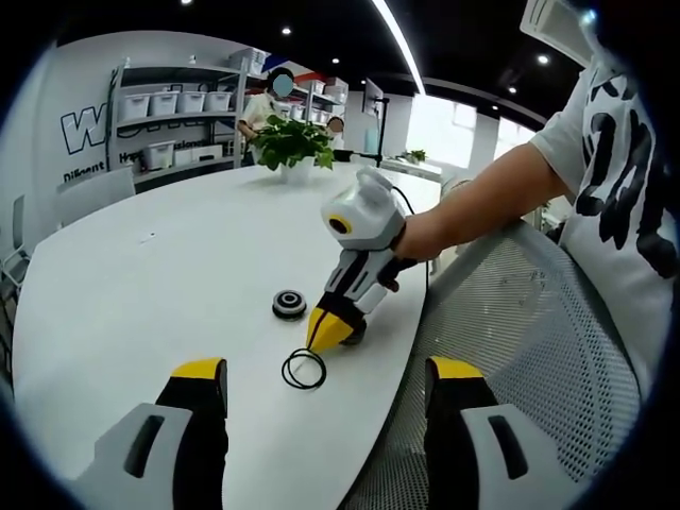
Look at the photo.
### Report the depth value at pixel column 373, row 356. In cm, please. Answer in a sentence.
Pixel column 373, row 356 sits about 24 centimeters away.

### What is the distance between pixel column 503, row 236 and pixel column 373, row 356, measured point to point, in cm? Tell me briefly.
About 25 centimeters.

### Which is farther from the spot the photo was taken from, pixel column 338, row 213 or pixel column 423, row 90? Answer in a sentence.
Pixel column 423, row 90 is more distant.

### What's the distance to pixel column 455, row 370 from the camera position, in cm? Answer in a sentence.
The camera is 9 centimeters from pixel column 455, row 370.

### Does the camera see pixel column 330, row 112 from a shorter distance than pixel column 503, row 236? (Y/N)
N

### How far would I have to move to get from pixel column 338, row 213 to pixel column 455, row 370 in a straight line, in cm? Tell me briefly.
About 18 centimeters, straight-line.

